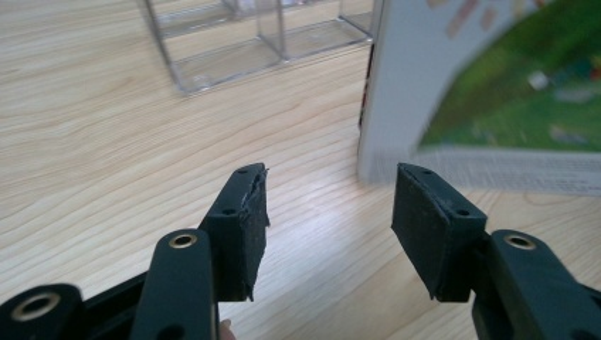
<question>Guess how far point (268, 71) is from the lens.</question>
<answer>About 0.235m.</answer>
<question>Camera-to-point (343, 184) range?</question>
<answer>About 0.163m.</answer>
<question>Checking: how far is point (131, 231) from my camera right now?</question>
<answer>About 0.145m.</answer>
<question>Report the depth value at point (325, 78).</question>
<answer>About 0.229m.</answer>
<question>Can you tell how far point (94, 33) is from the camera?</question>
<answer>About 0.282m.</answer>
